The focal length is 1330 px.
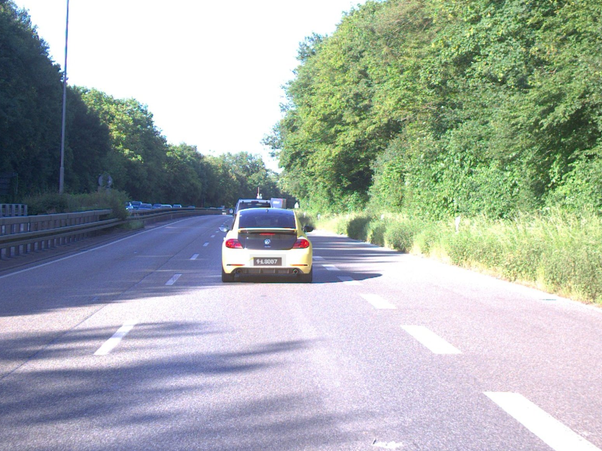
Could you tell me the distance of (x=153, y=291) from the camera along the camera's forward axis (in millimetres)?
22950

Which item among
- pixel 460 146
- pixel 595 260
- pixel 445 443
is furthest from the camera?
pixel 460 146

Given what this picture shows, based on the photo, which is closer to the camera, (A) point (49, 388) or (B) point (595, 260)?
(A) point (49, 388)

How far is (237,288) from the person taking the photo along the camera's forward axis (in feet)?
79.6

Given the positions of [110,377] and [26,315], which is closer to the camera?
[110,377]

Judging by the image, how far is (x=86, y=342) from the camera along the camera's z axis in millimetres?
14611

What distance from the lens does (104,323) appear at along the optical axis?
1696 centimetres

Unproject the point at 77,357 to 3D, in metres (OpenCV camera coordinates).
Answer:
(-2.22, 1.30, 13.15)

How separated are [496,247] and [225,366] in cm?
1879

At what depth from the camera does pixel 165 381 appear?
11.5 m

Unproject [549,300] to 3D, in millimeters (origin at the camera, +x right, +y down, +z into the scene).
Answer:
(4066, 1223, 21802)

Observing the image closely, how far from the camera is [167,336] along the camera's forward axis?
15.2 m

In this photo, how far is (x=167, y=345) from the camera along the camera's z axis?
1421 cm

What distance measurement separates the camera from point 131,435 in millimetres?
8822

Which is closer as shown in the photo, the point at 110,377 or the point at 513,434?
the point at 513,434

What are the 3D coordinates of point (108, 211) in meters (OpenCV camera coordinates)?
(-7.76, -0.55, 53.34)

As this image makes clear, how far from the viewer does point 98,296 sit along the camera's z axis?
71.3 ft

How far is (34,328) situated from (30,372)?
13.7 ft

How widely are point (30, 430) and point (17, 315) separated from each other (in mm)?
9337

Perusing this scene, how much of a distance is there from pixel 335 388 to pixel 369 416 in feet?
4.74

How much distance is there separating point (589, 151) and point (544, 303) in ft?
49.1

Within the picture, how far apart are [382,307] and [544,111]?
15.6 metres

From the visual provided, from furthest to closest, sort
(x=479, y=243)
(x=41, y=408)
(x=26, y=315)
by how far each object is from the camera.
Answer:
(x=479, y=243)
(x=26, y=315)
(x=41, y=408)
